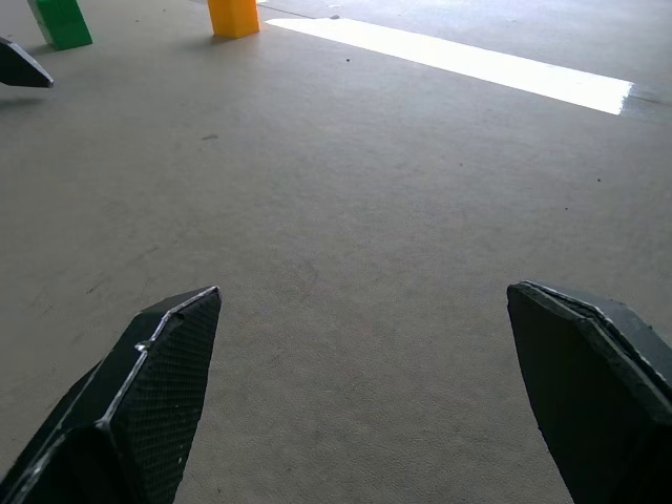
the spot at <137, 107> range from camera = 10.7 inches
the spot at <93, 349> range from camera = 5.4 inches
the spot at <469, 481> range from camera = 4.0 inches
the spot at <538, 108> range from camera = 9.4 inches
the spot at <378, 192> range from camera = 7.4 inches
